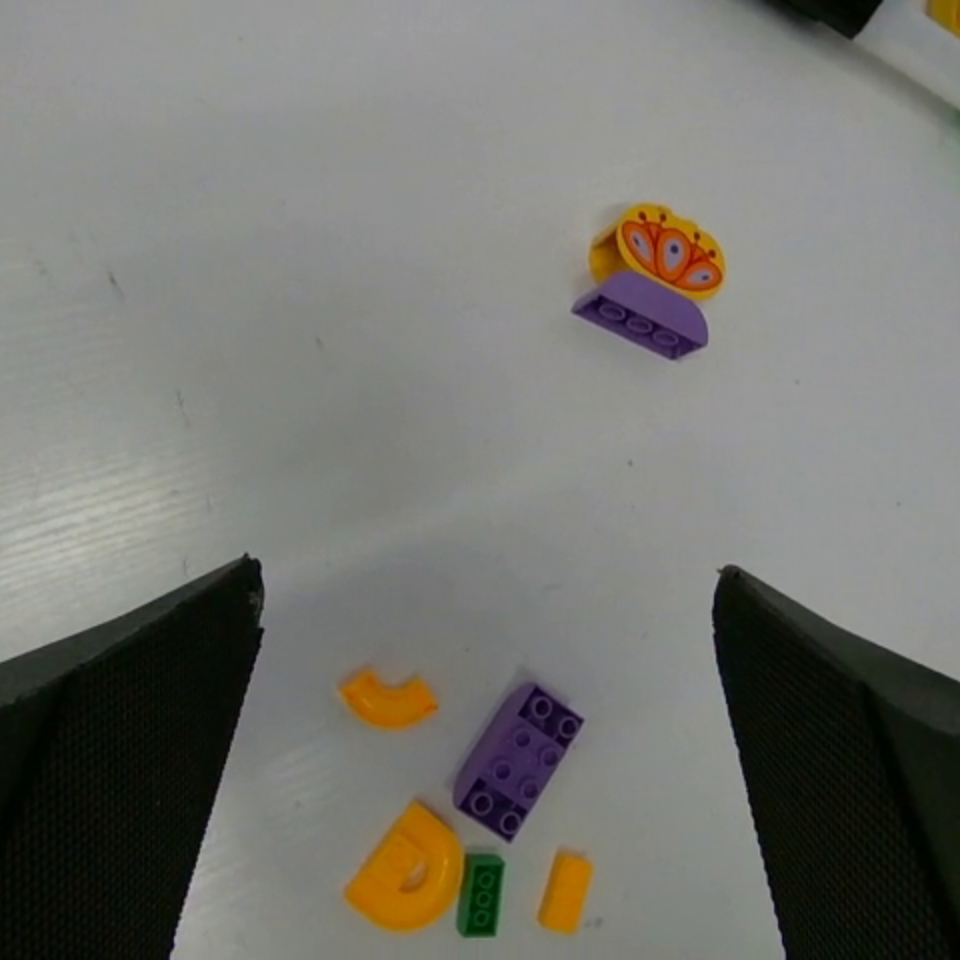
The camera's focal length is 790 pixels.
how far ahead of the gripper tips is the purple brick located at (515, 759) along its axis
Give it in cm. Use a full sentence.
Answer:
The approach-axis offset between the TCP and the purple brick located at (515, 759) is 4.5 cm.
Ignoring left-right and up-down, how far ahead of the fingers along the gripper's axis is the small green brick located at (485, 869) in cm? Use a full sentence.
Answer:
Along where the gripper points, the separation between its tips and the small green brick located at (485, 869) is 0.8 cm.
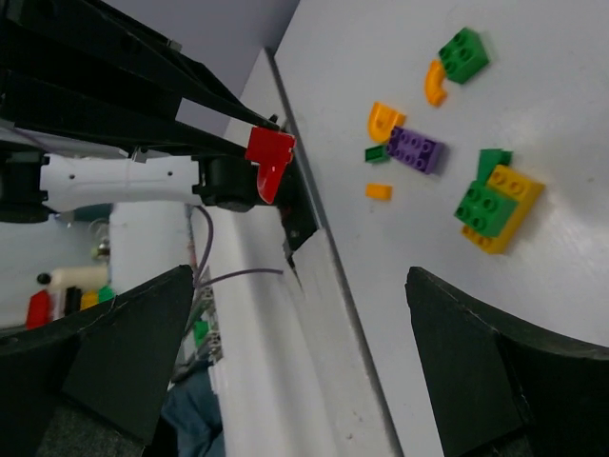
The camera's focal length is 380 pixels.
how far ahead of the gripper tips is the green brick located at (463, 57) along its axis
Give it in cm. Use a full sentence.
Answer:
The approach-axis offset between the TCP and the green brick located at (463, 57) is 22.7 cm.
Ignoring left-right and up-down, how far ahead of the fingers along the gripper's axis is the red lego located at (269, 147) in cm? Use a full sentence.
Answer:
Along where the gripper points, the separation between its tips and the red lego located at (269, 147) is 6.8 cm.
